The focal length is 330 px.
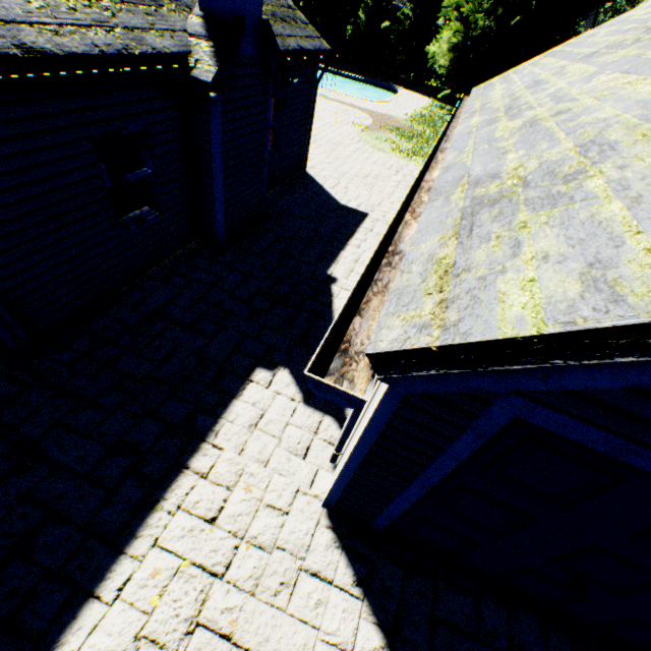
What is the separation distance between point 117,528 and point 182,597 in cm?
102

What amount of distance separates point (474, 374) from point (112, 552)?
4.14m

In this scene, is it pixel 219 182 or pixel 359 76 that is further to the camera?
pixel 359 76

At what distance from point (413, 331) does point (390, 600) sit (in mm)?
3763

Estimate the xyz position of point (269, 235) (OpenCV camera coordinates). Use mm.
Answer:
(-1443, -2301, 8320)

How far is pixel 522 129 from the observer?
3.09 metres

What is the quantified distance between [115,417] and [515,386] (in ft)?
15.9

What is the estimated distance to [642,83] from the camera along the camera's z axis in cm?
258

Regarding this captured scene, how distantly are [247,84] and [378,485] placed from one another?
7.14 meters

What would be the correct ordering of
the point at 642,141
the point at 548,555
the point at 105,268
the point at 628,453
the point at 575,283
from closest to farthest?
the point at 575,283 → the point at 642,141 → the point at 628,453 → the point at 548,555 → the point at 105,268

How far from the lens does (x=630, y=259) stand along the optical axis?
3.50 ft

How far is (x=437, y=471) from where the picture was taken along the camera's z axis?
2709 mm

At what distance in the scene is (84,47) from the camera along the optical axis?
12.6 ft

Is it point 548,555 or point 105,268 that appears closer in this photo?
point 548,555

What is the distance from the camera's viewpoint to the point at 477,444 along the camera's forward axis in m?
2.32

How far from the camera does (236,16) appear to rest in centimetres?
523

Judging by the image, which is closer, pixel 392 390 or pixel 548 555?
pixel 392 390

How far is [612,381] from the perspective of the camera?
1089 millimetres

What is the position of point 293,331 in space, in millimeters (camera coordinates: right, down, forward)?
(-603, 105, 6121)

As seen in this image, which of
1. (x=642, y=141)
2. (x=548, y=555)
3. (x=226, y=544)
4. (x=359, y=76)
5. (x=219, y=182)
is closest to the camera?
(x=642, y=141)

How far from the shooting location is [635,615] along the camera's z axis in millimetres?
3096

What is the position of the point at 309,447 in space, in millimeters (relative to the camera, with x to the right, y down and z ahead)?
(-223, 1717, 4598)

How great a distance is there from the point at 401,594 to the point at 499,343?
153 inches
